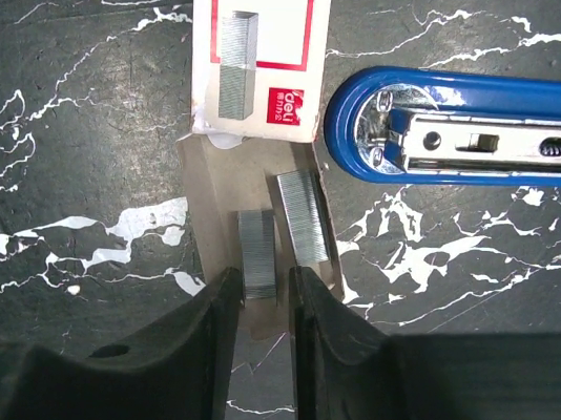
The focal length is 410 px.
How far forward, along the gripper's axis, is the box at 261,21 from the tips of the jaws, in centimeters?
3.1 cm
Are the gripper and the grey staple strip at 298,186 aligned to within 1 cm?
no
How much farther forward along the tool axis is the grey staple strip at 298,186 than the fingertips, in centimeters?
1.9 cm
